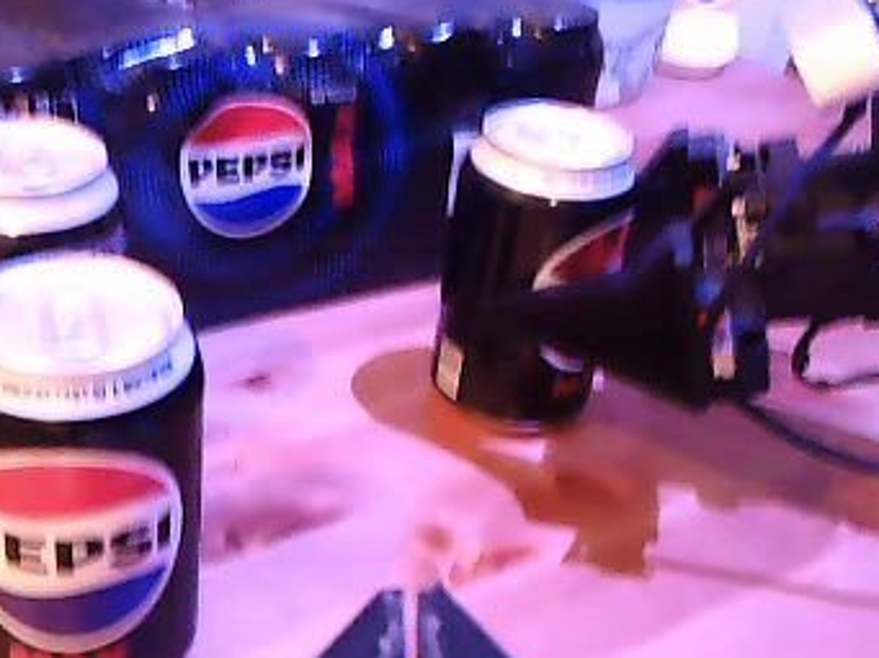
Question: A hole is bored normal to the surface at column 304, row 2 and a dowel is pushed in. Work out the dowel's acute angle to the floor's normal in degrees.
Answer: 1 deg

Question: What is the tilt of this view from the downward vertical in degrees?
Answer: 60 deg

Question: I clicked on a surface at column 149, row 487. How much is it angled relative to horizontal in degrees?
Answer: 90 deg

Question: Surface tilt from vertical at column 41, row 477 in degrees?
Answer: 2 deg

